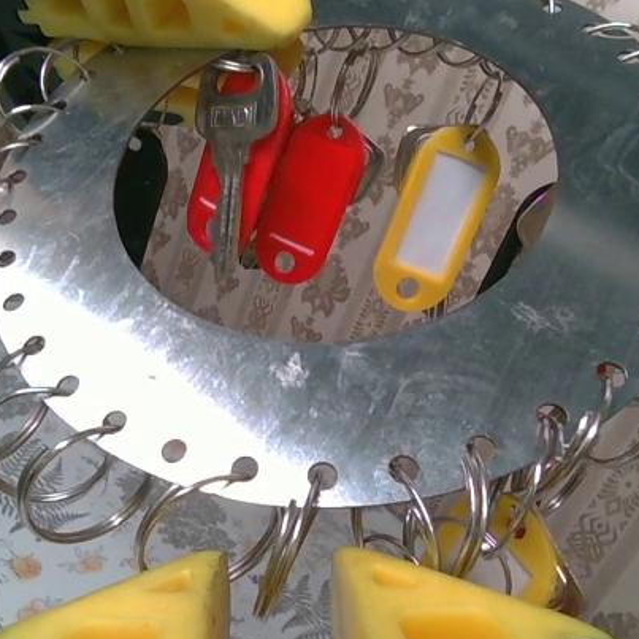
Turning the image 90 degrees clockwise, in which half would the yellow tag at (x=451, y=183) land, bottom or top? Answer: bottom
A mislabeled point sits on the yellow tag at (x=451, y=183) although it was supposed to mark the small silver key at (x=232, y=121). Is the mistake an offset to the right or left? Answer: right
